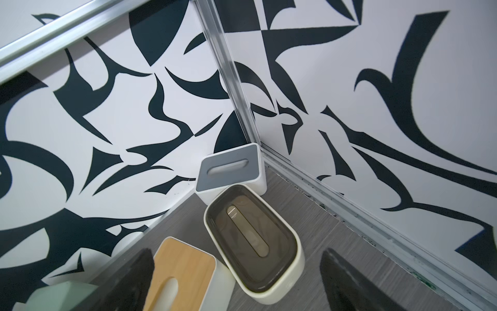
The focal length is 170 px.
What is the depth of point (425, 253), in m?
0.280
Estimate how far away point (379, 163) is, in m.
0.293
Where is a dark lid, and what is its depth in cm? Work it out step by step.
Location: (256, 241)
Opposite edges: (215, 200), (282, 274)
Size in pixels = √((282 − 215)² + (274 − 200)²) = 100 px
Actual size ≈ 18.6 cm
Depth = focal length × actual size / size in pixels = 170 × 18.6 / 100 = 31.6 cm
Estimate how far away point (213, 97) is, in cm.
47.3
